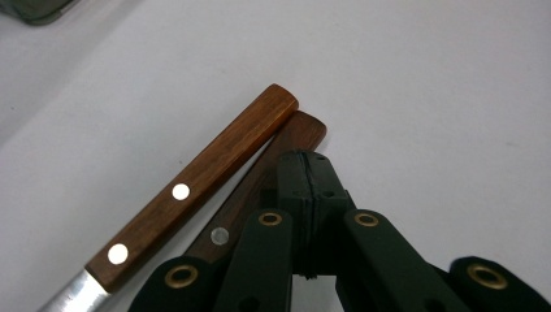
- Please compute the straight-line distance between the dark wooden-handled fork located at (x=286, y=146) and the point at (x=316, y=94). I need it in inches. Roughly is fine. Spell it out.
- Two inches.
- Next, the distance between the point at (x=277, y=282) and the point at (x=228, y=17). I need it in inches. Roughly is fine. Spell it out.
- Six inches.
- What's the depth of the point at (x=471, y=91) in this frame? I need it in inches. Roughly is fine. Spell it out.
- Six inches.
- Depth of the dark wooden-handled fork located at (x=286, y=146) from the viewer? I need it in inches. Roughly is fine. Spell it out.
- Four inches.
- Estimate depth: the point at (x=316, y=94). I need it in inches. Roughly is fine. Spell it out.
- Five inches.
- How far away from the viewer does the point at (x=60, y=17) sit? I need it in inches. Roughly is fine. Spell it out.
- Six inches.
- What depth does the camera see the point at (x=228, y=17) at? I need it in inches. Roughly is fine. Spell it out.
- Six inches.
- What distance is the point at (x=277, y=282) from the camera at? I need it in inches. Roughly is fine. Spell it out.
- Two inches.
